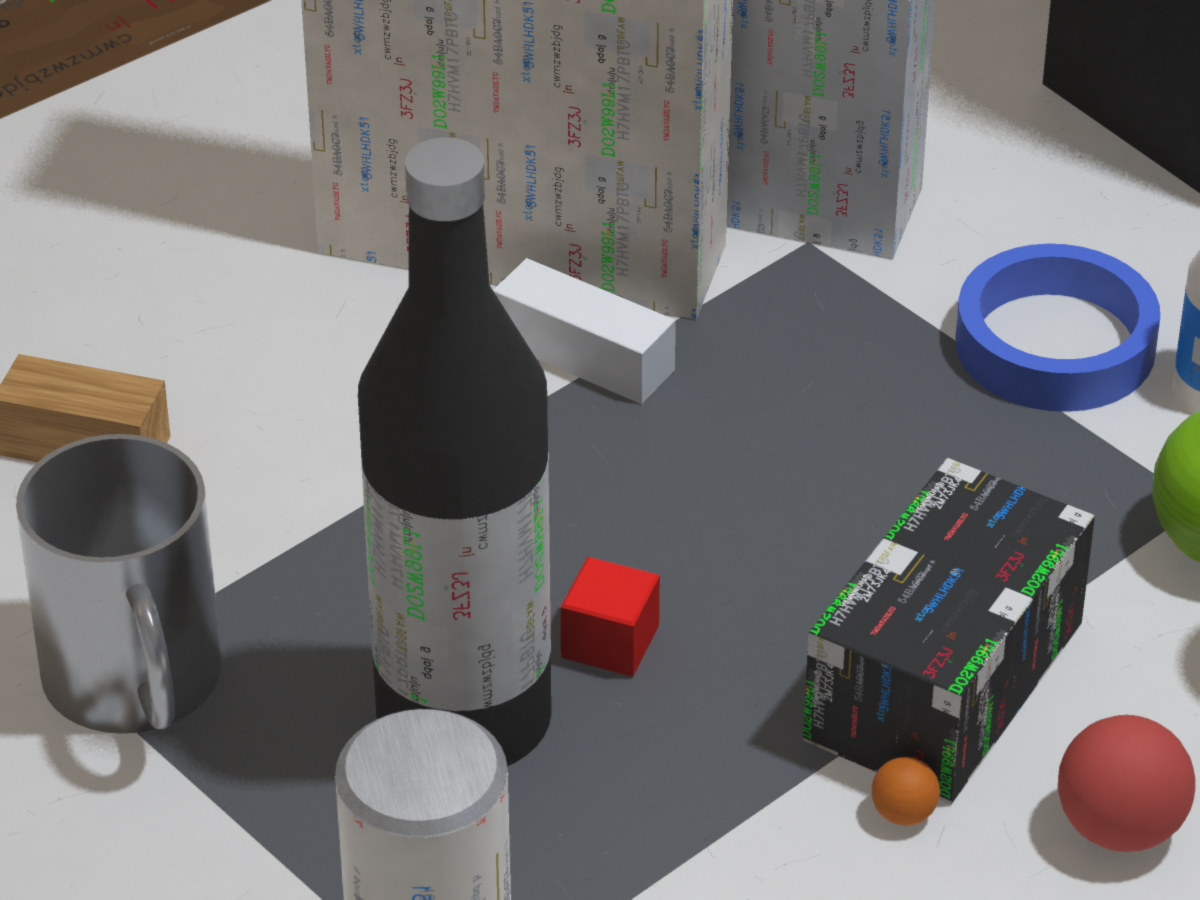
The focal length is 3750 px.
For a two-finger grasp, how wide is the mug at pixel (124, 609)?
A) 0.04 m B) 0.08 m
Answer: B
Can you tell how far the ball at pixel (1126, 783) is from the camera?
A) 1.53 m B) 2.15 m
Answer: A
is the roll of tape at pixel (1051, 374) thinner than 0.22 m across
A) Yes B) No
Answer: A
